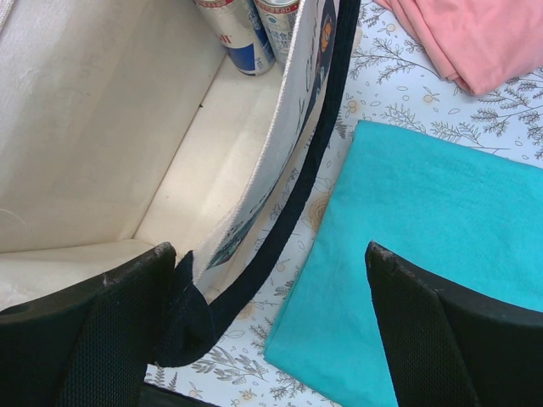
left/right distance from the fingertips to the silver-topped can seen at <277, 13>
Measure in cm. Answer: 0.5 right
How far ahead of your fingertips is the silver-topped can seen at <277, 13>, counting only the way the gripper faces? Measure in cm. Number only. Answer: 19.8
